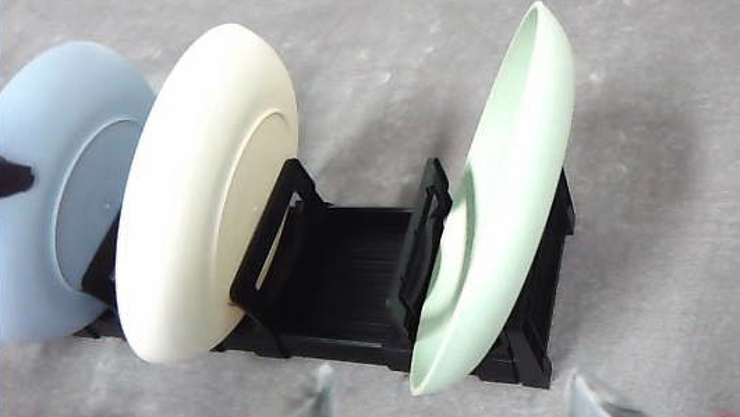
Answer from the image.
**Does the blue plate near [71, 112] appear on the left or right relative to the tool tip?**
Left

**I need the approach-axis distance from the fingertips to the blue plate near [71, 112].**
26.6 centimetres

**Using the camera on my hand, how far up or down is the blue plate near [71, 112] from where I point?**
Up by 2.3 centimetres

